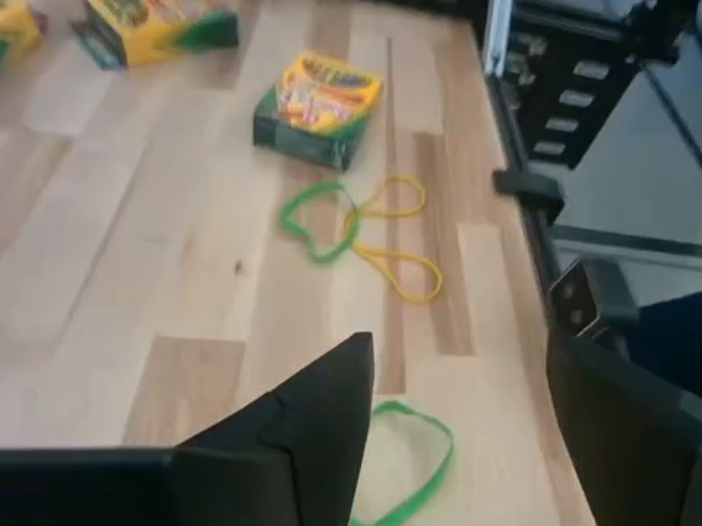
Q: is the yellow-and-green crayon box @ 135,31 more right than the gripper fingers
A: No
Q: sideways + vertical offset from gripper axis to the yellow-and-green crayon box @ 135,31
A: Left: 23.4cm and up: 10.4cm
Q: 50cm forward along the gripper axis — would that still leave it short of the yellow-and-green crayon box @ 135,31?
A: No
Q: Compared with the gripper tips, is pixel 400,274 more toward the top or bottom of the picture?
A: Top
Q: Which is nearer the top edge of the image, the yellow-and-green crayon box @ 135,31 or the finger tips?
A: The yellow-and-green crayon box @ 135,31
